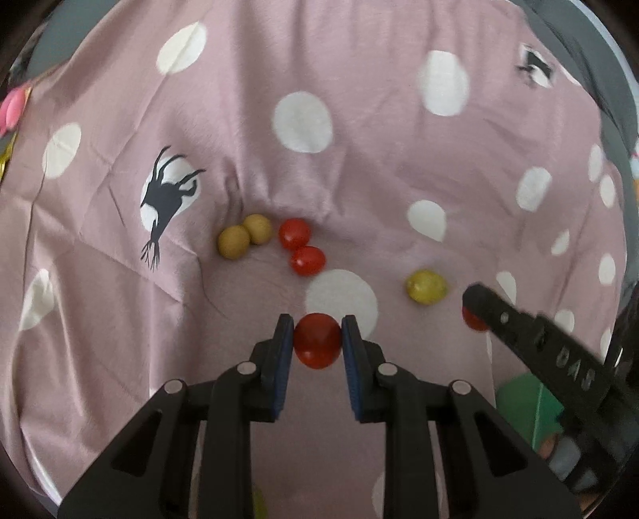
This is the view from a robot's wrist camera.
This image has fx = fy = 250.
> Which is more close to camera, the point at [401, 177] or the point at [264, 78]? Answer in a sentence.
The point at [264, 78] is the nearer one.
> If I'm looking through this camera, how far away is the point at [266, 462]? Tell me briefly.
4.9 inches or so.
> please estimate depth for the red tomato seen at [317, 345]
Answer in a sentence.
The camera is 4.4 inches from the red tomato seen at [317, 345].
> How far from the camera would you say the yellow-green fruit seen at [425, 287] is? Answer in a sentence.
That's 8.9 inches.
